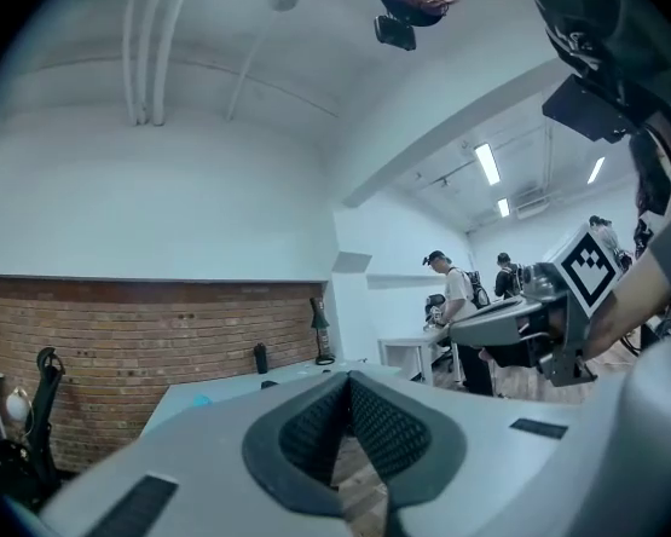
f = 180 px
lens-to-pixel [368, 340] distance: 1.6 metres
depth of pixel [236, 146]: 1.4 metres
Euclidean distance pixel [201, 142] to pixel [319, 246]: 1.4 metres
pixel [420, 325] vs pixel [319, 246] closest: pixel [319, 246]
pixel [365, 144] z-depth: 1.5 metres
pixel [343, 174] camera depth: 1.7 metres
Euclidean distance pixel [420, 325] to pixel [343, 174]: 2.3 metres
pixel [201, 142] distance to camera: 1.2 metres
